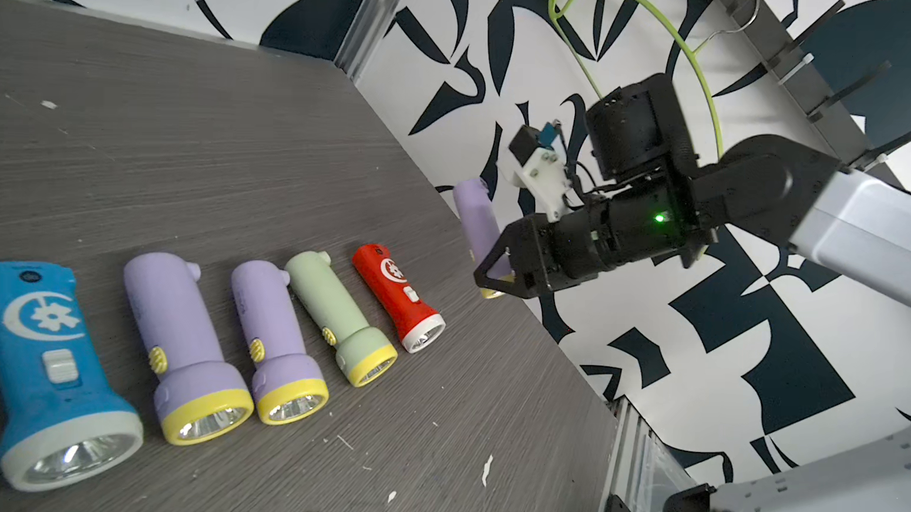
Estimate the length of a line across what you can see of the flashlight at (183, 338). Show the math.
True size ≈ 12.2 cm
Edges: (157, 252), (214, 437)
Size in pixels = √((214 − 157)² + (437 − 252)²) = 194 px
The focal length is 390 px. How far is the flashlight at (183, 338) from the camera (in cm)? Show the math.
Depth = focal length × true size ÷ size in pixels = 390 × 12.2 ÷ 194 = 24.5 cm
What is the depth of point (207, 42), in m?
0.466
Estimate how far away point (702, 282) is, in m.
0.607
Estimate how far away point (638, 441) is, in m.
0.663
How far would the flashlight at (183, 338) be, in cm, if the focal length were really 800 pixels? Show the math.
Depth = focal length × true size ÷ size in pixels = 800 × 12.2 ÷ 194 = 50.3 cm
